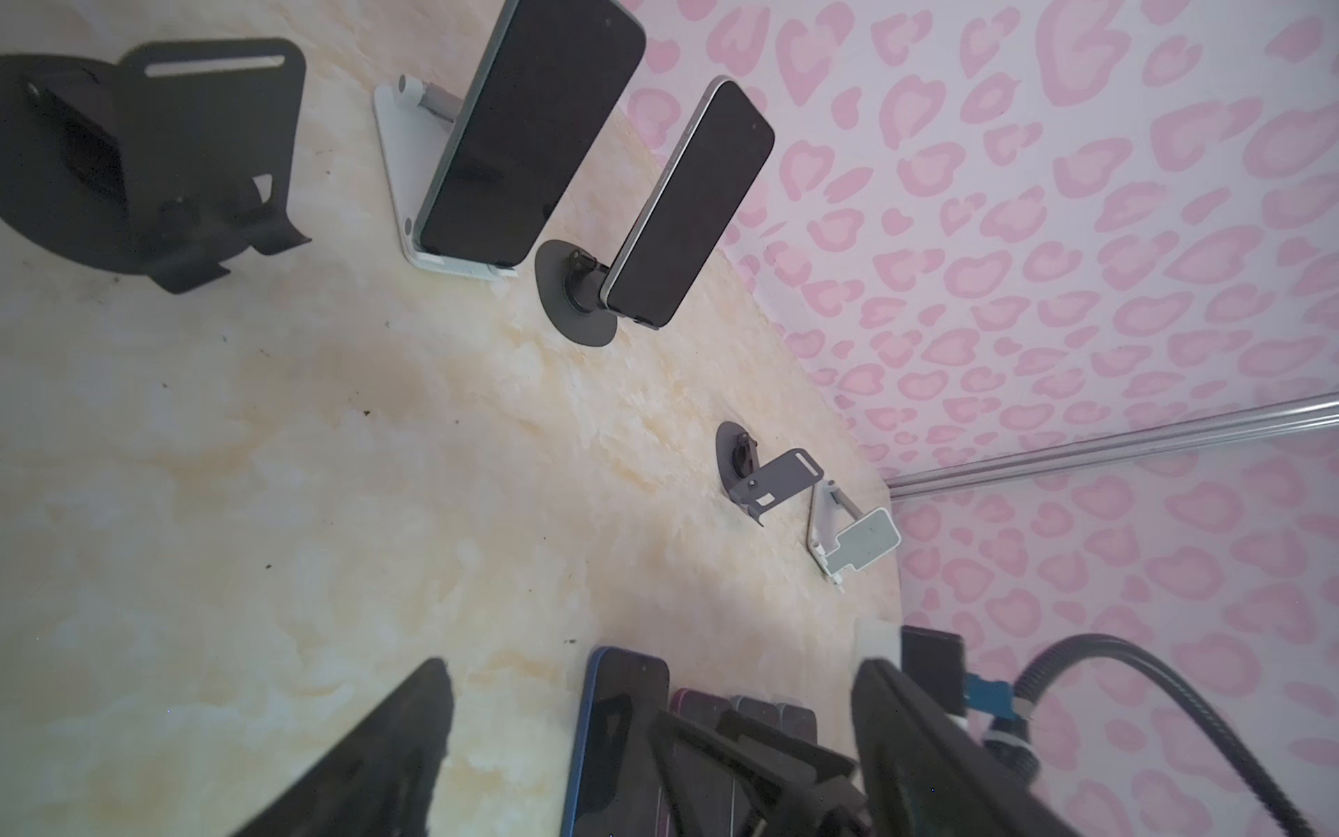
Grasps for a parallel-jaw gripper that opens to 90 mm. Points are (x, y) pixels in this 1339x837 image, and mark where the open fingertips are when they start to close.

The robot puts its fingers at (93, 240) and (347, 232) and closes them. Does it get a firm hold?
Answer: No

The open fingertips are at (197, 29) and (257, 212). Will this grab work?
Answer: Yes

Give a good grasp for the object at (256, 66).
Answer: [[43, 158], [331, 113]]

